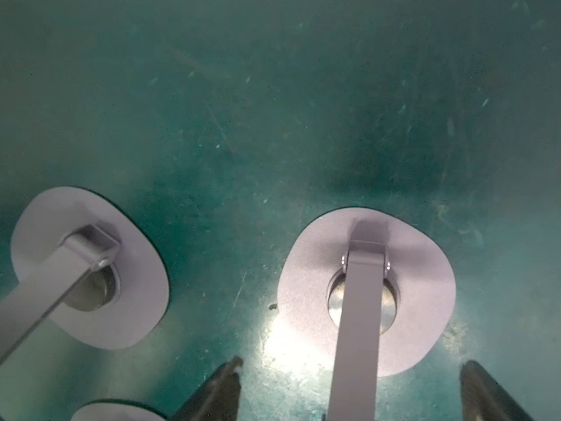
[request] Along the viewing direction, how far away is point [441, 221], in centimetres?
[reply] 11.4 centimetres.
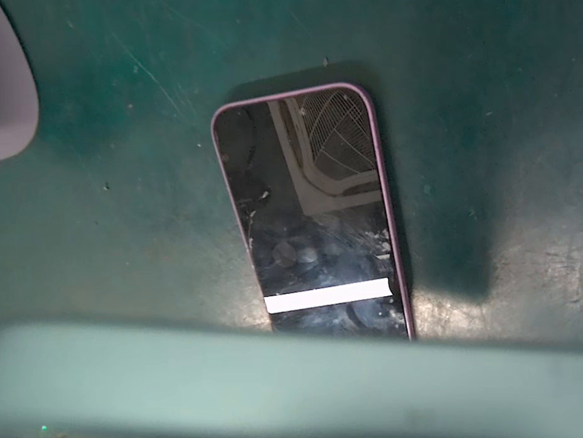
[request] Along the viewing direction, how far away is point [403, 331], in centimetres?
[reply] 19.1 centimetres.
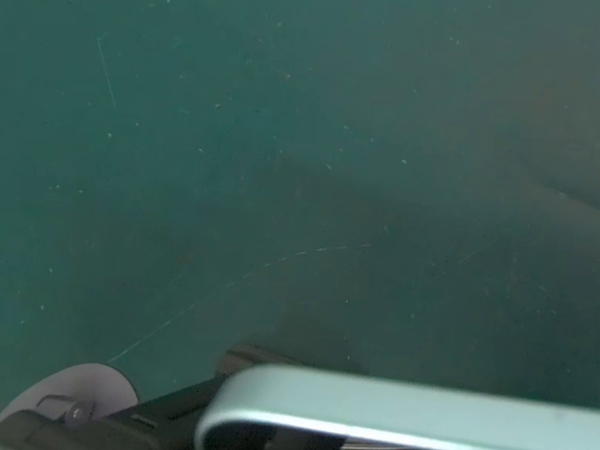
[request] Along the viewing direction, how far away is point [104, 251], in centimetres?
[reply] 32.3 centimetres.
